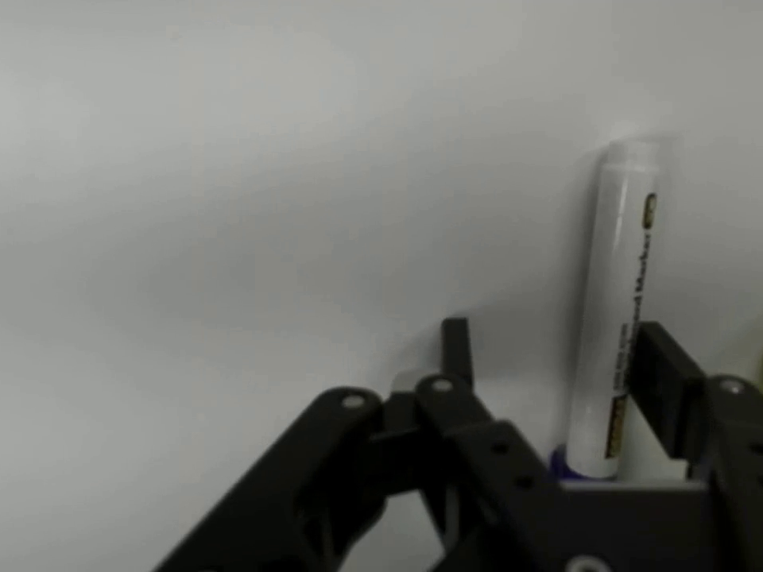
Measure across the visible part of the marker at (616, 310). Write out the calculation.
Real span ≈ 1.5 cm
Opposite edges: (585, 305), (640, 314)
Span in pixels = √((640 − 585)² + (314 − 305)²) = 56 px
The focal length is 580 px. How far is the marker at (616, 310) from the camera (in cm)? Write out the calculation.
Distance from the camera = focal length × real span ÷ span in pixels = 580 × 1.5 ÷ 56 = 15.5 cm
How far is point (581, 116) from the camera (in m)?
0.157
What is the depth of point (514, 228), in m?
0.165
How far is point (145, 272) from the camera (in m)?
0.162
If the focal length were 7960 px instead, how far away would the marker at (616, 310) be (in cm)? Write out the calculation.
Distance from the camera = focal length × real span ÷ span in pixels = 7960 × 1.5 ÷ 56 = 213.2 cm
